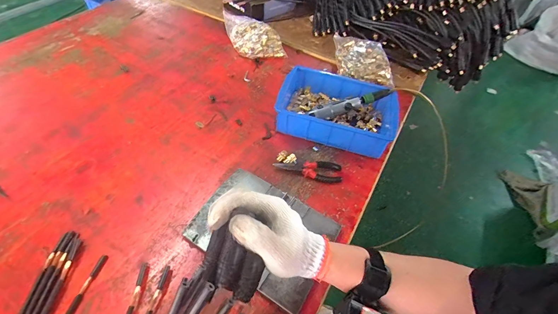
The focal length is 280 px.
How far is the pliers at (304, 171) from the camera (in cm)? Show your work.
Edges: (274, 163), (340, 171)
True size parallel to the image plane ~ 15.6 cm
Size in pixels = sqrt((340 - 274)**2 + (171 - 163)**2) = 66 px
Distance = focal length * true size / size in pixels = 280 * 15.6 / 66 = 66.2 cm
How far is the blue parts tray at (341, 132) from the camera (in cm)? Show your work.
Edges: (277, 96), (398, 128)
True size parallel to the image plane ~ 33.4 cm
Size in pixels = sqrt((398 - 277)**2 + (128 - 96)**2) = 125 px
Distance = focal length * true size / size in pixels = 280 * 33.4 / 125 = 74.8 cm
